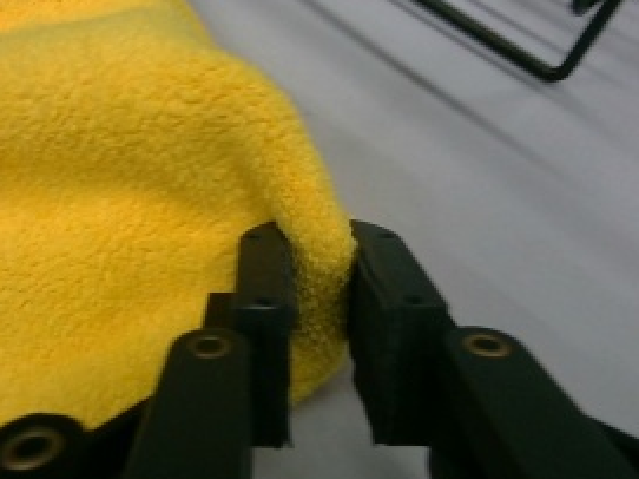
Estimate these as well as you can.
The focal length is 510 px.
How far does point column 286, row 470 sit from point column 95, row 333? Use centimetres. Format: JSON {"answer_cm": 4.9}
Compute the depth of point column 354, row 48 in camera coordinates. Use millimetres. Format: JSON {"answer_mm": 162}
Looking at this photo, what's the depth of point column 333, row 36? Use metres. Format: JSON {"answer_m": 0.164}
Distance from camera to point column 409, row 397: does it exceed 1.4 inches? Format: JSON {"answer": true}
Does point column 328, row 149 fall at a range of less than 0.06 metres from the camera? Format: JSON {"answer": false}
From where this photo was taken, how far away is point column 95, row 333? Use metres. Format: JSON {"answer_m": 0.095}
